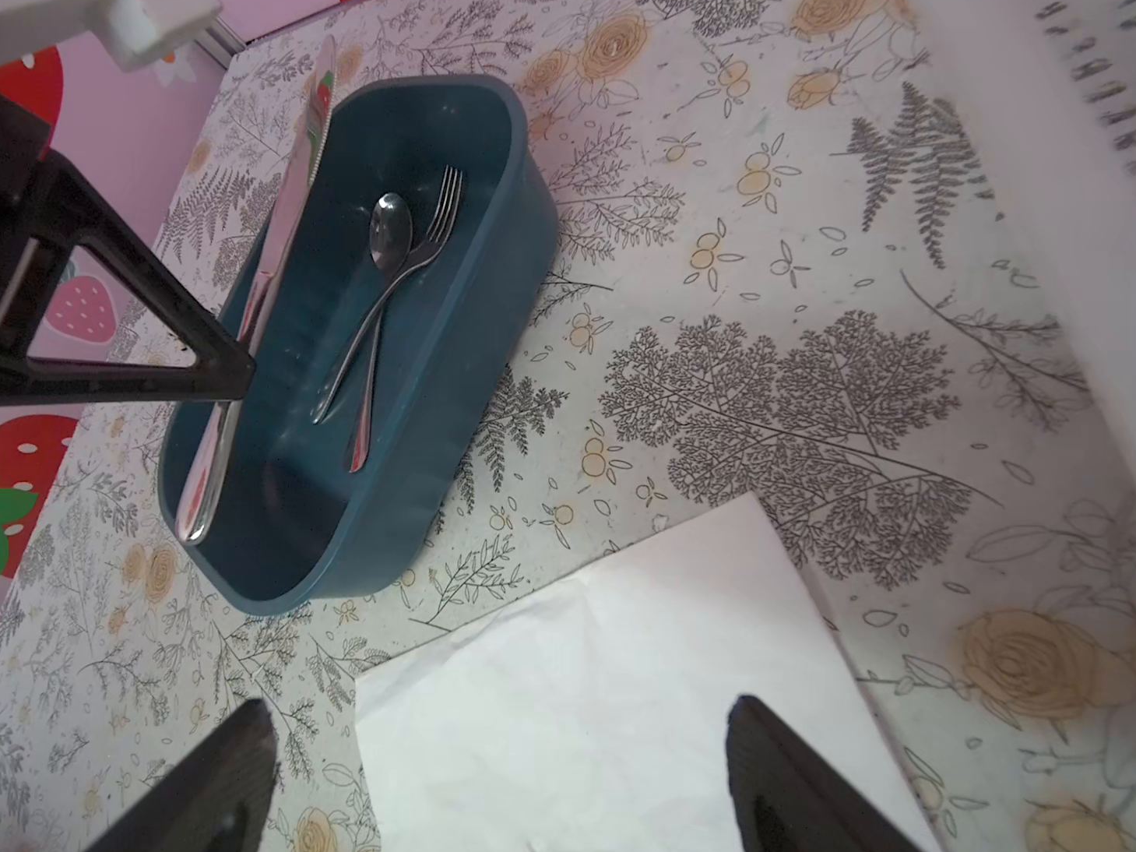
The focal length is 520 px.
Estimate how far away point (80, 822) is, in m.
0.342
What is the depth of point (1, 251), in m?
0.124
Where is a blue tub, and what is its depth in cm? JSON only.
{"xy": [458, 429], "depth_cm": 24.0}
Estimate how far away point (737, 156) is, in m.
0.233
